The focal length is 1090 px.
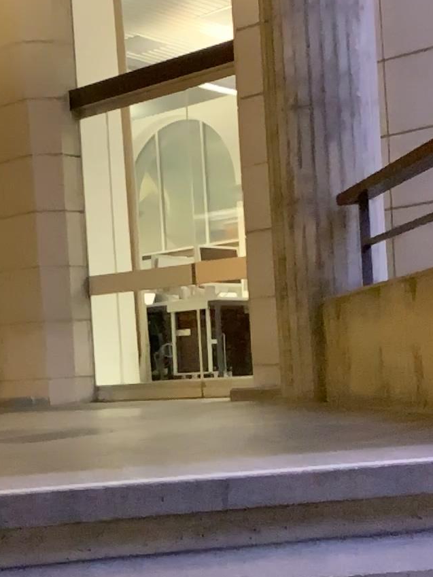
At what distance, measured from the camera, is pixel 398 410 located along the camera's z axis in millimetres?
3858

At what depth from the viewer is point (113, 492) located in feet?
7.06

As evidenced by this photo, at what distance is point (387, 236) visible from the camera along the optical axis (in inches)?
177

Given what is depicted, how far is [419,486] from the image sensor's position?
7.46 ft

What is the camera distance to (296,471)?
87.9 inches

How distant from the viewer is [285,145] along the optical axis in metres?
5.03

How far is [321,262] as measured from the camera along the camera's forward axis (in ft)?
16.3

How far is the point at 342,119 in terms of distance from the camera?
5.04 metres

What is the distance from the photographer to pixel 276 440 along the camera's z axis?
2.71m
